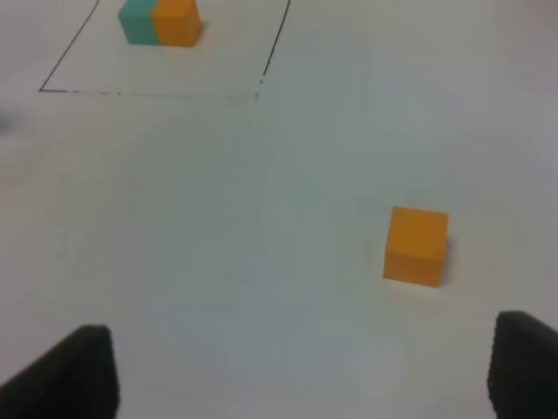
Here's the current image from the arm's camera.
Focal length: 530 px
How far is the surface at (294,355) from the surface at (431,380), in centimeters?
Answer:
roughly 9 cm
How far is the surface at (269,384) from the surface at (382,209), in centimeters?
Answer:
roughly 17 cm
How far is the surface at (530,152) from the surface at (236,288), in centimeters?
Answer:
roughly 27 cm
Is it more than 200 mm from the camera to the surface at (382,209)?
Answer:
yes
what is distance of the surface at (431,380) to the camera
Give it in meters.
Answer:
I'd estimate 0.34 m.
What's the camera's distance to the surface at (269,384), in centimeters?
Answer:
35 cm.
